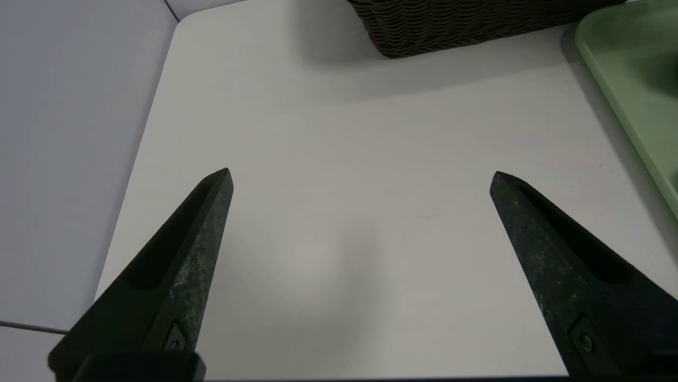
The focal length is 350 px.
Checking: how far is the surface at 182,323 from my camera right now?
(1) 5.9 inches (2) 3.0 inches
2
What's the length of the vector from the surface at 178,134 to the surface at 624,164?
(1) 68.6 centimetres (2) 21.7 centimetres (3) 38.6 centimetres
3
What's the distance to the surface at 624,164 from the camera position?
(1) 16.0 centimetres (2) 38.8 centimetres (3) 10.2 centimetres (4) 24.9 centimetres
4
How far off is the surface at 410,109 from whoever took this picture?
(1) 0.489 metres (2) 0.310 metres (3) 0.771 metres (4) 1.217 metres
2
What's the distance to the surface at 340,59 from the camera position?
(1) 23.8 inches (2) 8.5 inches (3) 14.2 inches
3
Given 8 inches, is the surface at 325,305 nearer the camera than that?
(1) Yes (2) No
2
